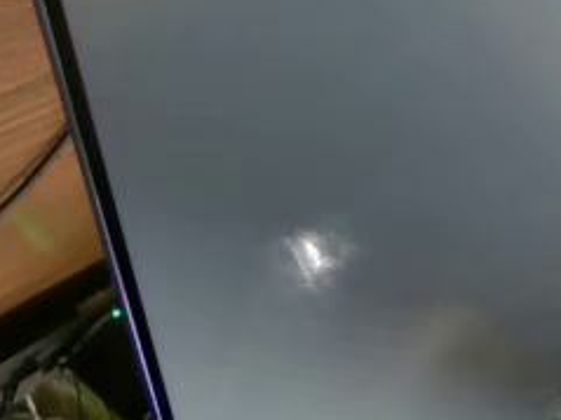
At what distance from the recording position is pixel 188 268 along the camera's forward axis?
75 millimetres

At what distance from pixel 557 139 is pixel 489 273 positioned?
1.5 cm

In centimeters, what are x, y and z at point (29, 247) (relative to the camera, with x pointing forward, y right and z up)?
(46.9, -13.5, -2.1)

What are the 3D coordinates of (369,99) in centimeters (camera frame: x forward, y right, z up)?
(6.4, 0.7, 0.9)

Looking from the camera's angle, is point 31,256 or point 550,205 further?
point 31,256

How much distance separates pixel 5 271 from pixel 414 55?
1.444 feet

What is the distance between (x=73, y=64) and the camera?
68mm

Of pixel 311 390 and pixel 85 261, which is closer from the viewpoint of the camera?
pixel 311 390

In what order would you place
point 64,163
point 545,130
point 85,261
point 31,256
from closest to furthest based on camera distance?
point 545,130, point 64,163, point 31,256, point 85,261

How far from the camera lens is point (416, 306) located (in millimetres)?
72

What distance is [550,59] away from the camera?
0.192 ft

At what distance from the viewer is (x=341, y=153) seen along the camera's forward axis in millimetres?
67

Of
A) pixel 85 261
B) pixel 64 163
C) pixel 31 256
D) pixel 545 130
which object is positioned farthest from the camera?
pixel 85 261

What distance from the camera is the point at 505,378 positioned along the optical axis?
7.5 cm

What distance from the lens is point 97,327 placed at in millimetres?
532

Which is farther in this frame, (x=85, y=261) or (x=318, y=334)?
(x=85, y=261)

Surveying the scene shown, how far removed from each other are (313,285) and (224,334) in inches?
0.43

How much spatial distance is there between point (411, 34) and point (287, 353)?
3.5cm

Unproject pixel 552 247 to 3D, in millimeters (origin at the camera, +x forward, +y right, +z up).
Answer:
(67, 25, -3)

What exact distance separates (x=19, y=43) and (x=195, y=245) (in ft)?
0.938

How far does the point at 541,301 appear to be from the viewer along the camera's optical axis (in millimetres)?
70

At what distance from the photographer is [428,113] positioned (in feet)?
0.207
